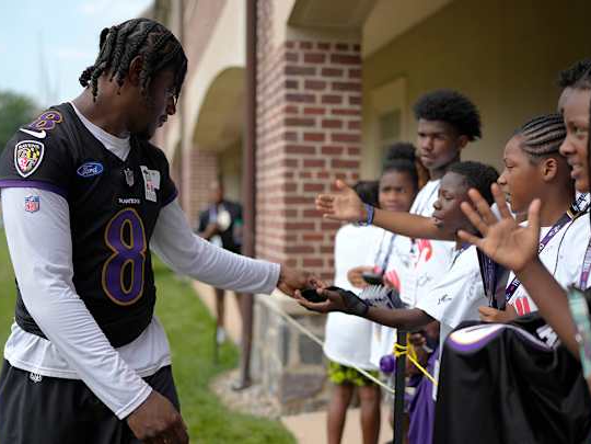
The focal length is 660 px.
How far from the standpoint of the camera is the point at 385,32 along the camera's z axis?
760 centimetres

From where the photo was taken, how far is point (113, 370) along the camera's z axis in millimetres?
1840

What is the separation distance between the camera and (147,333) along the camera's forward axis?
228 cm

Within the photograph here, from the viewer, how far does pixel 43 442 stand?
2.04 meters

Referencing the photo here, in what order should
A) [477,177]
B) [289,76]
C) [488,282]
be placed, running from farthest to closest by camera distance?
1. [289,76]
2. [477,177]
3. [488,282]

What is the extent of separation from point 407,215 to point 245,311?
3365 mm

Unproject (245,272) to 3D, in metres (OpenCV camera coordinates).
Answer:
(-0.20, 0.21, 2.70)

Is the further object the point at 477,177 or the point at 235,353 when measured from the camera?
the point at 235,353

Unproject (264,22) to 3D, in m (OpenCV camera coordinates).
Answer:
(-0.27, -1.73, 5.73)

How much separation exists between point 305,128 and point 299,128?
0.17ft

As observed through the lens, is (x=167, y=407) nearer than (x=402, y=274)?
Yes

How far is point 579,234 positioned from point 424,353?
152cm

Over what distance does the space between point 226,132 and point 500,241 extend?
40.7 feet

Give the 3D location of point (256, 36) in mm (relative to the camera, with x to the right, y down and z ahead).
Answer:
(-354, -1683, 5989)

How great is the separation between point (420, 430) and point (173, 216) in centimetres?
137

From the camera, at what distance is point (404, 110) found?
7.63 metres

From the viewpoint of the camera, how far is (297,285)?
2.71 metres

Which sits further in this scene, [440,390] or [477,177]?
[477,177]

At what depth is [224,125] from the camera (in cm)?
1294

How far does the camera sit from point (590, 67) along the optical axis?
1.76 meters

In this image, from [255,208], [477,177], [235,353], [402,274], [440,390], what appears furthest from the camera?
[235,353]

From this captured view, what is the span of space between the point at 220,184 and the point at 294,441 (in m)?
4.92

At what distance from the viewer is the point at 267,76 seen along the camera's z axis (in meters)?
5.61
